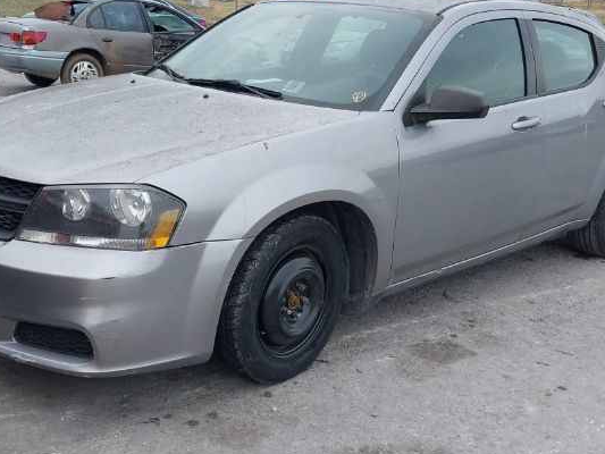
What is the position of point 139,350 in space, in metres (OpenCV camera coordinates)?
(-0.60, 0.46, 2.95)

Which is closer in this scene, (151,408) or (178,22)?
(151,408)

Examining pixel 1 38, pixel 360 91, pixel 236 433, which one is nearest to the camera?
pixel 236 433

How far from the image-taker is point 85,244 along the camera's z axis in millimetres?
2896

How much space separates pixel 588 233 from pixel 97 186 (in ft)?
11.9

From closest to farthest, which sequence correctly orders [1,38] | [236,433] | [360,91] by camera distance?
[236,433] → [360,91] → [1,38]

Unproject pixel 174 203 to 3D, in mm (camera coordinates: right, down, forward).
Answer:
(-471, -85, 2930)

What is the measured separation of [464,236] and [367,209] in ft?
2.69

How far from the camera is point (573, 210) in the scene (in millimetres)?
5030

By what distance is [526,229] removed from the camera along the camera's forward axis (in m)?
4.66

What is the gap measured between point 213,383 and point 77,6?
9514mm

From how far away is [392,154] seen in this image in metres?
3.67

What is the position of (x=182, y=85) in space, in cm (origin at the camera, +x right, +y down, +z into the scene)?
(-62, -73, 412)

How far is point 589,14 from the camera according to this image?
5661 mm

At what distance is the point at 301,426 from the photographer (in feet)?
10.6

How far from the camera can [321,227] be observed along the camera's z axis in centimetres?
347

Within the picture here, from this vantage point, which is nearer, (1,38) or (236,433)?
(236,433)

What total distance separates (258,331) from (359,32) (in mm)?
1702

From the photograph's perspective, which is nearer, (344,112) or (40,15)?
(344,112)

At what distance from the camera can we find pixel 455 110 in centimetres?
366

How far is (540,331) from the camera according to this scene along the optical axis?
4.34 metres

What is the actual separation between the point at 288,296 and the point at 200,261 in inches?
22.7

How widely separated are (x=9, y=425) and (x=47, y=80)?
10723mm
